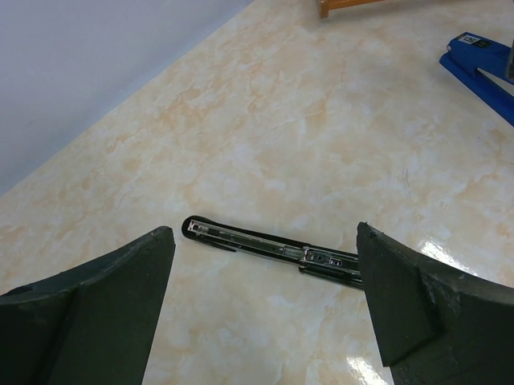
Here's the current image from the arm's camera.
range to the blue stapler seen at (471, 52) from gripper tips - 14.6 inches
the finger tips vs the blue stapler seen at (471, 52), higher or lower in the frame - lower
